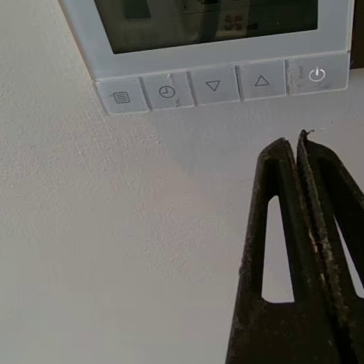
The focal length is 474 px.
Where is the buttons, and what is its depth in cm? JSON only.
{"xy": [215, 86], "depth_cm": 16.0}
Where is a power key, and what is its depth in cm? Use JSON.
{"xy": [317, 76], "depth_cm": 15.8}
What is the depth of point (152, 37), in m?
0.15
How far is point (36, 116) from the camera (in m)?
0.19
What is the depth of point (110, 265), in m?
0.26
